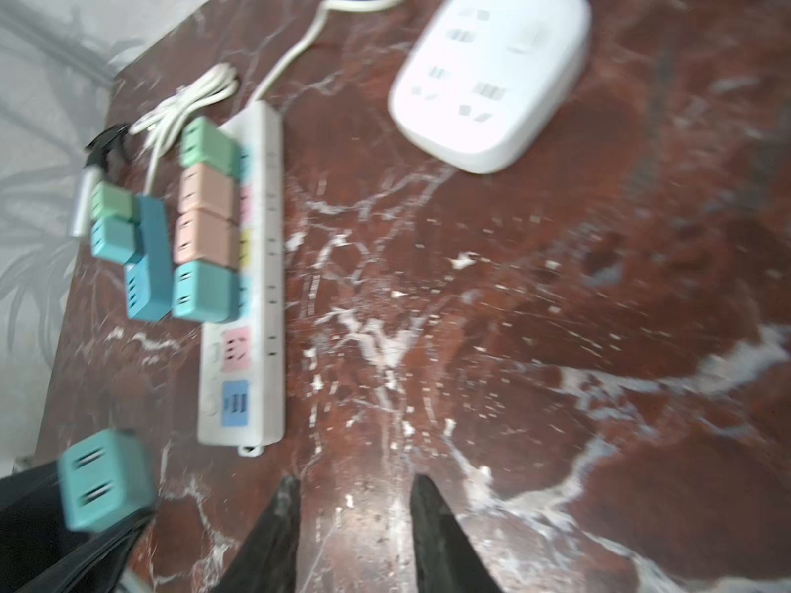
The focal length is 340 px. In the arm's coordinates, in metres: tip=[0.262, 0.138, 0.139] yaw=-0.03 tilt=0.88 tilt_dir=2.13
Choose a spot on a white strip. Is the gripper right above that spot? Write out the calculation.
White strip: at (271, 287)
Where the gripper would land: (471, 431)
Offset right in the picture ≈ -0.157 m
Offset up in the picture ≈ 0.105 m
Picture right, in the arm's axes = (cos(yaw), sin(yaw)) = (cos(-0.03), sin(-0.03)) = (1.000, -0.030)
Picture up, in the arm's axes = (-sin(yaw), cos(yaw)) = (0.030, 1.000)
Move = offset right * picture right + offset up * picture up = -0.157 * (1.000, -0.030) + 0.105 * (0.030, 1.000) = (-0.154, 0.110) m
New position = tip + move = (0.262, 0.138) + (-0.154, 0.110) = (0.108, 0.248) m
Length of the move = sqrt((-0.154)^2 + 0.110^2) = 0.189 m
Lined up (within 0.02 m)? 0.189 >= 0.02, so no
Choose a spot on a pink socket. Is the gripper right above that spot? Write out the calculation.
Pink socket: at (236, 349)
Where the gripper would land: (471, 431)
Offset right in the picture ≈ -0.184 m
Offset up in the picture ≈ 0.055 m
Picture right, in the arm's axes = (cos(yaw), sin(yaw)) = (cos(-0.03), sin(-0.03)) = (1.000, -0.030)
Picture up, in the arm's axes = (-sin(yaw), cos(yaw)) = (0.030, 1.000)
Move = offset right * picture right + offset up * picture up = -0.184 * (1.000, -0.030) + 0.055 * (0.030, 1.000) = (-0.182, 0.061) m
New position = tip + move = (0.262, 0.138) + (-0.182, 0.061) = (0.080, 0.199) m
Length of the move = sqrt((-0.182)^2 + 0.061^2) = 0.192 m
Lined up (within 0.02 m)? 0.192 >= 0.02, so no
